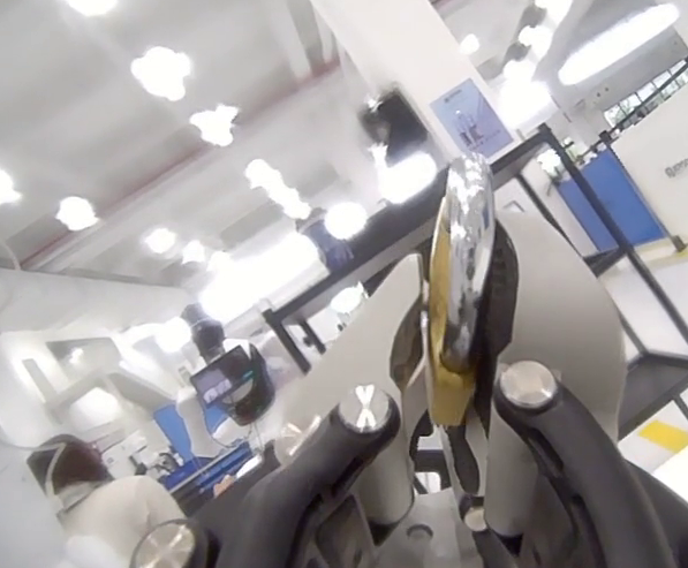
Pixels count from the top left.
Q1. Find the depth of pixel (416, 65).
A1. 431.3 centimeters

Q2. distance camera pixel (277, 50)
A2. 589.6 centimeters

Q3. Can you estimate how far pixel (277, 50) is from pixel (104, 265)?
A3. 338.8 centimeters

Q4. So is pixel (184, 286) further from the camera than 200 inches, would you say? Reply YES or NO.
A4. YES

